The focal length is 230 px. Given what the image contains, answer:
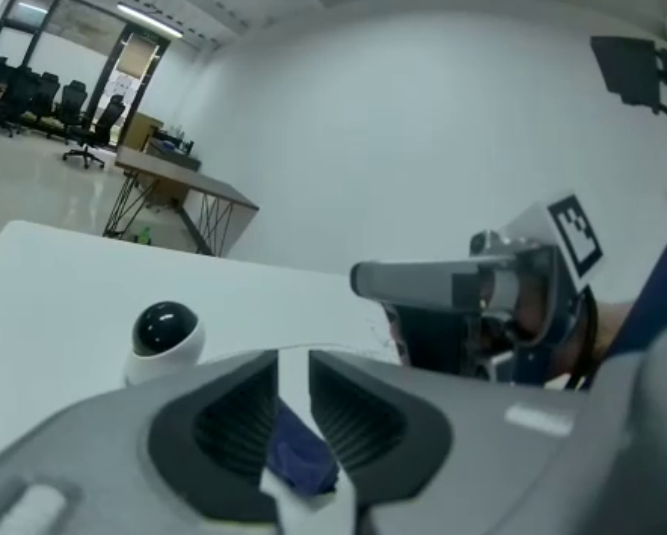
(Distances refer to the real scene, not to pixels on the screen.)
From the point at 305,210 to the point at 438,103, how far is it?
933mm

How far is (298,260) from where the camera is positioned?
132.2cm

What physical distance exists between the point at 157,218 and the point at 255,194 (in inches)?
51.45

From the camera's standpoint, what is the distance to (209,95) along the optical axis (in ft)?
7.744

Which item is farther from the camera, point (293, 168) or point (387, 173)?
point (293, 168)

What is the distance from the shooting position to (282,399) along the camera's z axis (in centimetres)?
28.3

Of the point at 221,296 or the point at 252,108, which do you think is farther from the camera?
the point at 252,108

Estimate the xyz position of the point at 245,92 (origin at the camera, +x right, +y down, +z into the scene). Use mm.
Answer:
(-869, -1854, 1863)

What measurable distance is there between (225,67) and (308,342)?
3.788 meters

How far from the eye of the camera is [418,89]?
1004mm

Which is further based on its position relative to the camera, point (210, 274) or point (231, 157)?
point (231, 157)

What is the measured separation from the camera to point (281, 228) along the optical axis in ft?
4.651

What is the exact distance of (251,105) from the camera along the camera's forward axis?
1768 mm

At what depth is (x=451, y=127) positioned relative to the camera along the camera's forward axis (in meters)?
0.924

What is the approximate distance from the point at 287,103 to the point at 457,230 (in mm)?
1551

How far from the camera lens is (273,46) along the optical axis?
5.637 feet

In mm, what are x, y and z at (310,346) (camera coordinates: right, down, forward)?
(-41, 150, 423)
